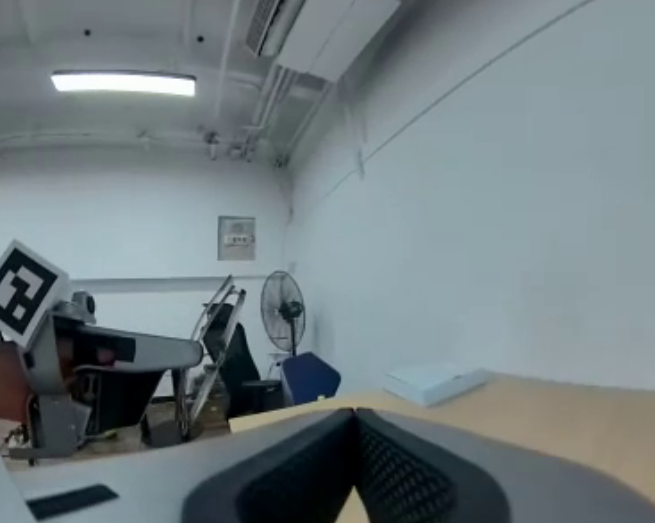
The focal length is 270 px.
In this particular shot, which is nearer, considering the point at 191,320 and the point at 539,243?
the point at 539,243

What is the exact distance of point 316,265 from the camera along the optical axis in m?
2.717

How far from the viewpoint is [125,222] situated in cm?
279.6

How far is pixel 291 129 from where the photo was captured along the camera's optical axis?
313.4 centimetres

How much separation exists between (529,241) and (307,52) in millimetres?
1916

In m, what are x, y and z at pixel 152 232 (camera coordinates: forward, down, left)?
(2.908, -0.343, 2.031)

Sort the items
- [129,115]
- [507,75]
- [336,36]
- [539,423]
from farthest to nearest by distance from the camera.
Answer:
[129,115], [336,36], [507,75], [539,423]

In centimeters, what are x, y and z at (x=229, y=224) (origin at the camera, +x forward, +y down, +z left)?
(329.4, -46.7, 121.7)

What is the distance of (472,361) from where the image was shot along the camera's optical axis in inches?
41.45

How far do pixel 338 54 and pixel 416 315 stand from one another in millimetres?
1904

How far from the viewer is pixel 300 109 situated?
110.39 inches

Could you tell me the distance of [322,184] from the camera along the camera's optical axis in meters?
2.647

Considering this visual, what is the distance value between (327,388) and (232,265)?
2.284m

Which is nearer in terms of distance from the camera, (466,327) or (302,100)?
(466,327)

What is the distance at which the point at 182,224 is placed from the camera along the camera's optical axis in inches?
120.63

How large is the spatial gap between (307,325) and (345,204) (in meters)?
1.424

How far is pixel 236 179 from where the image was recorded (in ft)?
11.106
